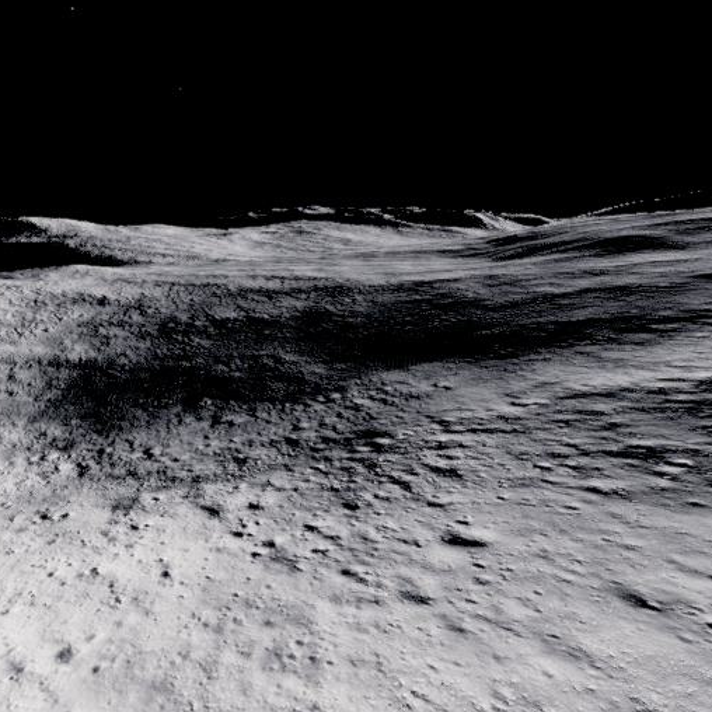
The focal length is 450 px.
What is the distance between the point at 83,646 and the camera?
1115 cm

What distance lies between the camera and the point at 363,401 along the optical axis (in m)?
35.7

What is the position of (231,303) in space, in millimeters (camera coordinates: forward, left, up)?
(78433, 21988, 9207)

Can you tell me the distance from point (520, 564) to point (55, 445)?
39.0 m

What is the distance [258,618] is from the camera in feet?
38.3

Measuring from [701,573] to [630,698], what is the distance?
473cm

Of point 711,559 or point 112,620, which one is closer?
point 711,559

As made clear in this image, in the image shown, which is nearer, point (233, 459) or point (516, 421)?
point (516, 421)

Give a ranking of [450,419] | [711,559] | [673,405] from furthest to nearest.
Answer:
[450,419], [673,405], [711,559]

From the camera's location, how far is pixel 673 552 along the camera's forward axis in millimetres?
12009

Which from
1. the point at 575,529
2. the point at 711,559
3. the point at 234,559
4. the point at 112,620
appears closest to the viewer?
the point at 711,559

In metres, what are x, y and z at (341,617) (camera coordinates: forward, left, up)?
(11.27, 0.38, -6.58)

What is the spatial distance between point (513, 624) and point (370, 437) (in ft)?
57.9

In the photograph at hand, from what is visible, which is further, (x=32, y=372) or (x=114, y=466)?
(x=32, y=372)

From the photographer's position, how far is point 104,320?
68630 millimetres

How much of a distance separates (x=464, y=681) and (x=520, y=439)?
49.6 feet

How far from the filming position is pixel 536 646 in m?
9.45

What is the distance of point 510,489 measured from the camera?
17.4 meters

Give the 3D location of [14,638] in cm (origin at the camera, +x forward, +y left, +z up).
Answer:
(1175, 918, -760)

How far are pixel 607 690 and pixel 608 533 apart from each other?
19.6 feet

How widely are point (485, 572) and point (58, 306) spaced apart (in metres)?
82.7

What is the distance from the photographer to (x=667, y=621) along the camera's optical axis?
9.67 metres

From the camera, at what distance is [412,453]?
23.6 meters
